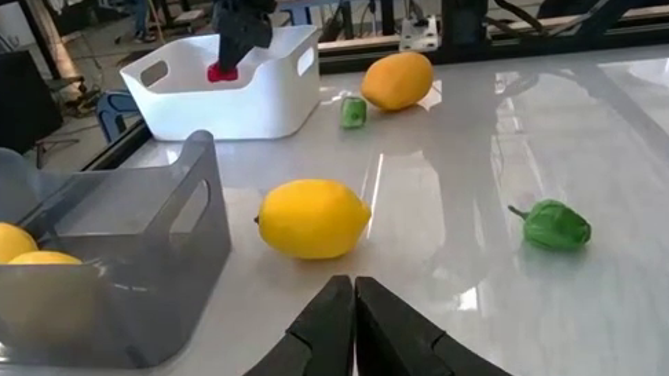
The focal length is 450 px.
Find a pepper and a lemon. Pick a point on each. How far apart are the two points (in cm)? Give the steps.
Pepper: pixel (555, 226), depth ≈ 25.5 cm
Lemon: pixel (314, 216), depth ≈ 26.5 cm
Gap across the image ≈ 13.9 cm
Depth gap = 26.5 − 25.5 = 1.0 cm
Distance = √(gap across the image² + depth gap²) = √(13.9² + 1.0²) = 13.9 cm
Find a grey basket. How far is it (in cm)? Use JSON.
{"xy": [106, 313], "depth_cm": 21.6}
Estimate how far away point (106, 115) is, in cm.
56.7
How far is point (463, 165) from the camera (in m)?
0.36
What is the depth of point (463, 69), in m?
0.54
